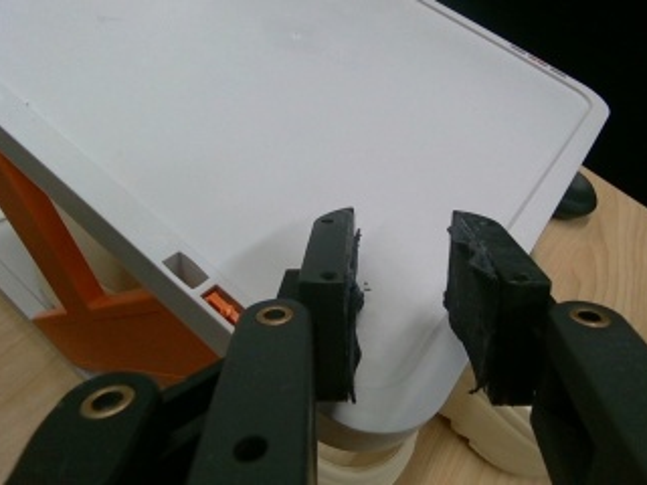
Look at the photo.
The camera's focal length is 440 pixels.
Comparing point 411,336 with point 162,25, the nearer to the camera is point 411,336.
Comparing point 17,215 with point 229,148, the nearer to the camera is point 229,148.
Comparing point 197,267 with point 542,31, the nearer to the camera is point 197,267.
